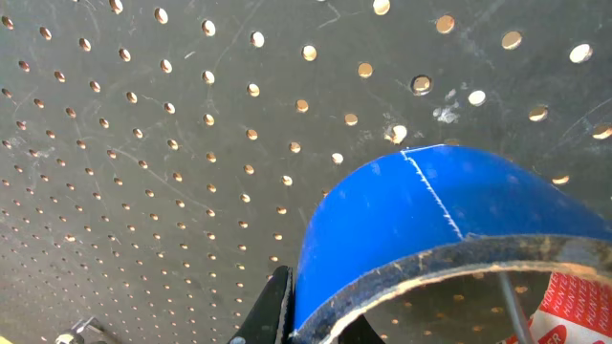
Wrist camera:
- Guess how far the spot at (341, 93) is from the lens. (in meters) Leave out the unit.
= 0.14
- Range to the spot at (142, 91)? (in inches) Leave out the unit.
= 7
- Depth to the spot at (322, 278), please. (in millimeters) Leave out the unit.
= 67
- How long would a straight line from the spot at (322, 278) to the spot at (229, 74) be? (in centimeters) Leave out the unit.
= 11
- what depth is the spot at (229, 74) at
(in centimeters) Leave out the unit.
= 15
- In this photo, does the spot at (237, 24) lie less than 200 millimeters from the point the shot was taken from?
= yes
